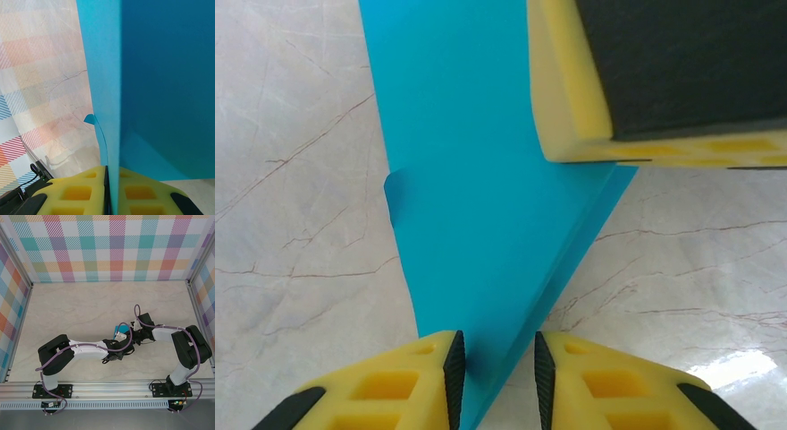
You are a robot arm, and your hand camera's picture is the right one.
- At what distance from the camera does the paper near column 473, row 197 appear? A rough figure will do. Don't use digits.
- four inches
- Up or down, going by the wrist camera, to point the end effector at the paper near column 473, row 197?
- up
